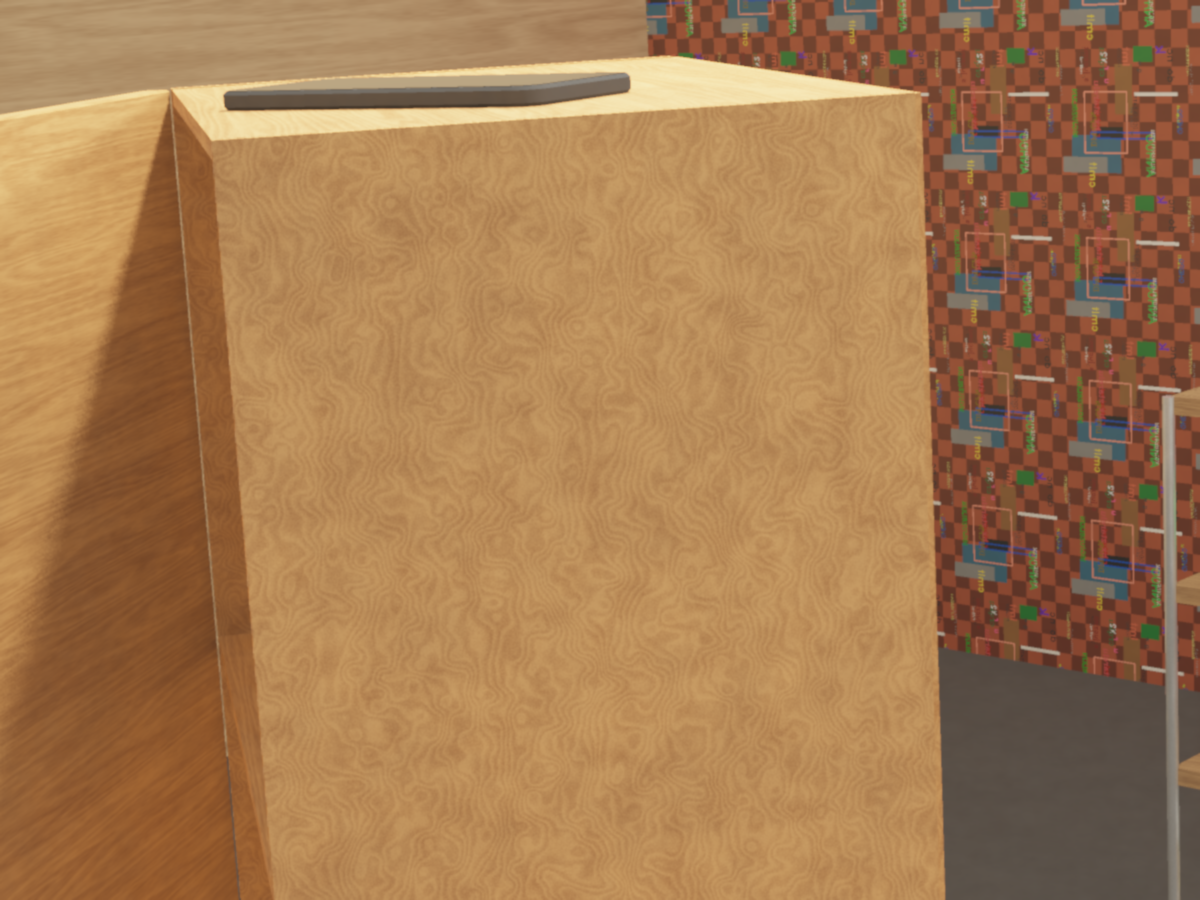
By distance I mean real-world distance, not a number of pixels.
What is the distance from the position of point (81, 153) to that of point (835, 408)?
41.3cm

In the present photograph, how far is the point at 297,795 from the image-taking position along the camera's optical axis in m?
0.94

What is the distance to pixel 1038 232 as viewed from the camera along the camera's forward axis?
4.43 meters

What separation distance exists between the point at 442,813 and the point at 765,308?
0.722ft

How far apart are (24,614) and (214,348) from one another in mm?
220

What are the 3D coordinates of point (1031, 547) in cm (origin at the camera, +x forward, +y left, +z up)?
(456.1, -76.4, -17.3)

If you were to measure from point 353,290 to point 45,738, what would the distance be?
0.34 m

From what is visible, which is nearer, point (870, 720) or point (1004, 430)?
point (870, 720)

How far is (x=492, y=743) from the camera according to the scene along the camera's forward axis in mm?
947

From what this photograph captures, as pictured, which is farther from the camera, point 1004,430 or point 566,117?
point 1004,430

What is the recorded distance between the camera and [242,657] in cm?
128.0

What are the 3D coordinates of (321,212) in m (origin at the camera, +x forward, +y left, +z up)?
(0.899, 0.097, 0.083)

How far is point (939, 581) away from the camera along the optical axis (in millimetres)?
4711

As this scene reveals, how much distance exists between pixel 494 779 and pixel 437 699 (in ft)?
0.12

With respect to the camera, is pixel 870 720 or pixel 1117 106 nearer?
pixel 870 720

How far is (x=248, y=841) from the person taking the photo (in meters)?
1.34

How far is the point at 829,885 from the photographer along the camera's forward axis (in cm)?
98.4

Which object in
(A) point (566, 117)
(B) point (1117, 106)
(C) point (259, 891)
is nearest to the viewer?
(A) point (566, 117)

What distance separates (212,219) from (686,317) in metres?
0.42

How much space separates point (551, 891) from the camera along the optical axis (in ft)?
3.16

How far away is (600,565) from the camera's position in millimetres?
943

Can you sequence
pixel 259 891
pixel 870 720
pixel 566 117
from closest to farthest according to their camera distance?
pixel 566 117, pixel 870 720, pixel 259 891

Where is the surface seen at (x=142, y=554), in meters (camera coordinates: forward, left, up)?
(1.239, 0.220, -0.050)
